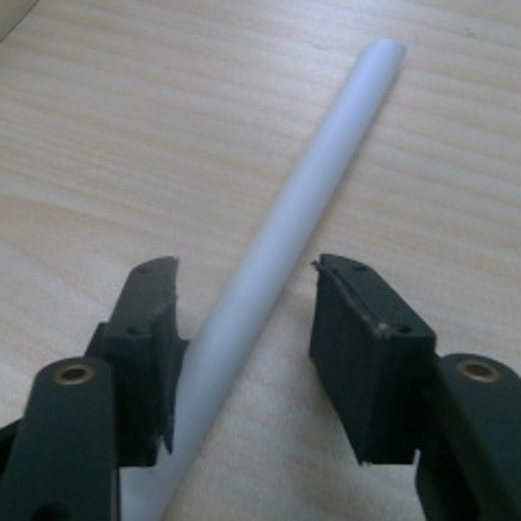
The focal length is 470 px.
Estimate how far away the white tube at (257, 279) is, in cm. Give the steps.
Physical size ≈ 1.2 cm
Endpoints: (239, 269), (281, 292)
Size in the image = √((281 - 239)² + (292 - 269)²) = 48 px
Depth = focal length × physical size / size in the image = 470 × 1.2 / 48 = 11.8 cm
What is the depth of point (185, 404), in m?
0.096
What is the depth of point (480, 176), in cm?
13.2
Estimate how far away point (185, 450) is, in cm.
9.4
